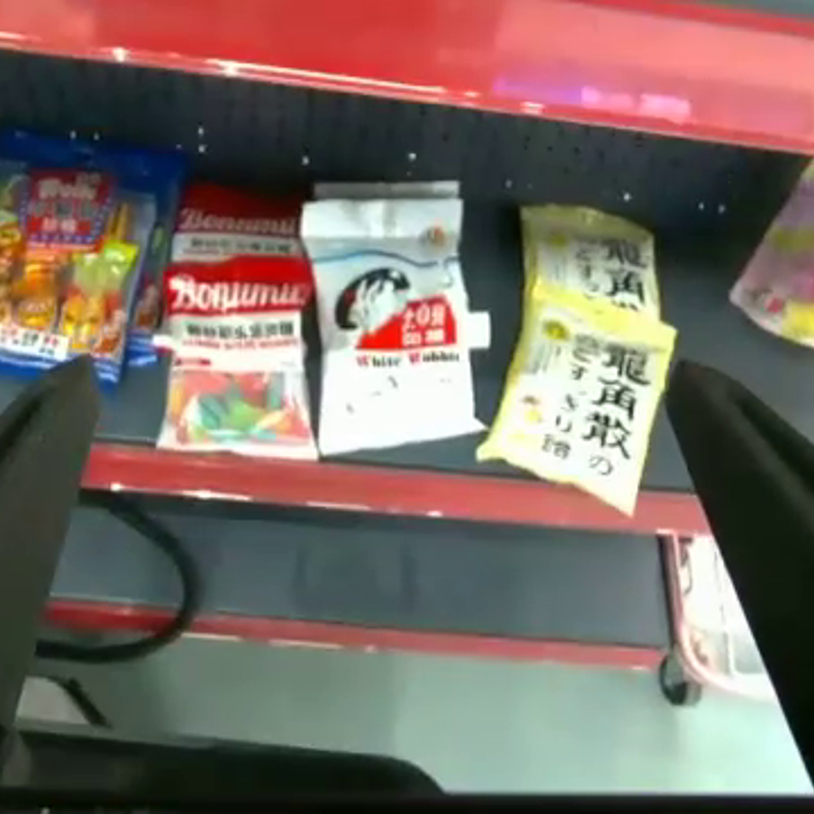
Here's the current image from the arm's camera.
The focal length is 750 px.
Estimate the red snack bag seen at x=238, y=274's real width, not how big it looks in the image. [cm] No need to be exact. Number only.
11
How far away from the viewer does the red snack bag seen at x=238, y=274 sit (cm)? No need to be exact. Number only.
62
